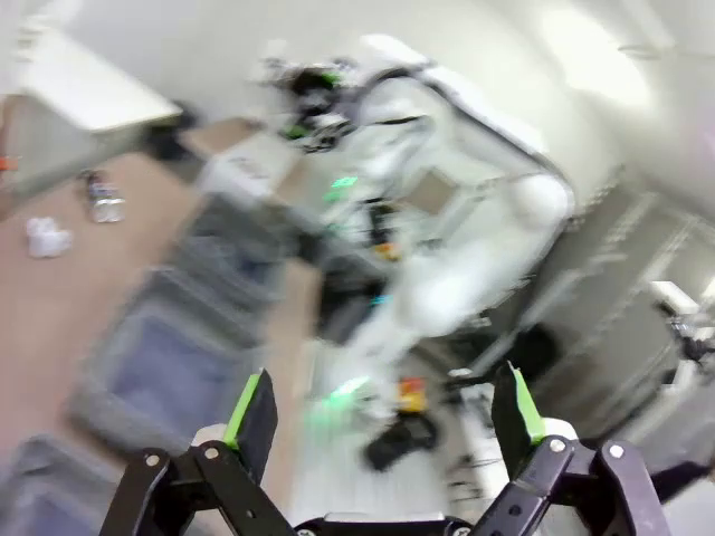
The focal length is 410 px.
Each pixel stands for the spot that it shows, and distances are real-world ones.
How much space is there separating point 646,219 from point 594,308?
94.2 centimetres

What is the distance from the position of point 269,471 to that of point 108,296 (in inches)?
14.22

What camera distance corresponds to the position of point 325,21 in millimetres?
2883

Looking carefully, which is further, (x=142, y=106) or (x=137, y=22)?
(x=137, y=22)

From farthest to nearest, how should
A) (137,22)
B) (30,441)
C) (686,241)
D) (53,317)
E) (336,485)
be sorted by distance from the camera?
(137,22) → (686,241) → (336,485) → (53,317) → (30,441)

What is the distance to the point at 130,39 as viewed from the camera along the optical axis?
277.7 centimetres

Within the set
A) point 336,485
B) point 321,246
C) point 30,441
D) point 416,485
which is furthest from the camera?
point 321,246

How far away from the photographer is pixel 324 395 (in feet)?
3.113

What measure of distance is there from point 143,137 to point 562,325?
4.014 metres

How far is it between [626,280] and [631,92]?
4.996 feet

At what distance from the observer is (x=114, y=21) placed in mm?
2606

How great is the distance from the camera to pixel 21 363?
0.361 metres

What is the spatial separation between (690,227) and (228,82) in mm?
3956

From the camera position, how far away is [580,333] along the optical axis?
306.5 centimetres

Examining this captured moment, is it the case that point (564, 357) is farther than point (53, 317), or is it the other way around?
point (564, 357)

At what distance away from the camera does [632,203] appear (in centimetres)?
313.7

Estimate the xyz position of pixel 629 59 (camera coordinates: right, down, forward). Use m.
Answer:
(1.673, -1.352, 1.886)

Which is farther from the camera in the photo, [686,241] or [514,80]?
[514,80]

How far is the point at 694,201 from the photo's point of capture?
2522 mm

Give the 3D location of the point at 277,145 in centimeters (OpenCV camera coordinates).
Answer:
(-54.5, -83.4, 248.3)

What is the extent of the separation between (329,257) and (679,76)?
223.4 centimetres

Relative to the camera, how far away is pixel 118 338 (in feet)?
1.625

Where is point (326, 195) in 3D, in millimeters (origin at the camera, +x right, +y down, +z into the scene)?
(-208, -464, 2335)
